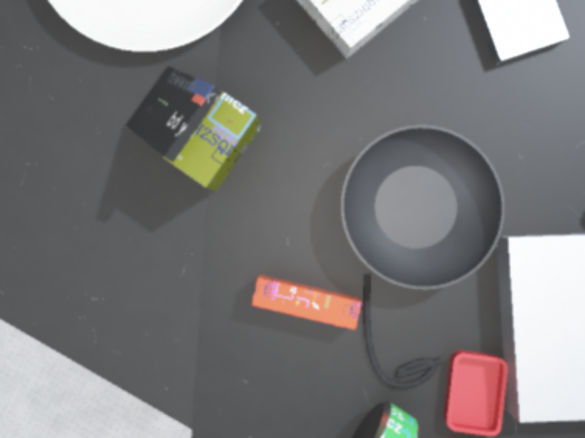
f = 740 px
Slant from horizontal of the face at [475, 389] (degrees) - 0 degrees
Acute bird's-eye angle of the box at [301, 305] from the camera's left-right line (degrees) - 13 degrees
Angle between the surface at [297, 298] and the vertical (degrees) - 90 degrees
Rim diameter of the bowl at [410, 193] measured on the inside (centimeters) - 13.8 cm
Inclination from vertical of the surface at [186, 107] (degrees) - 34 degrees
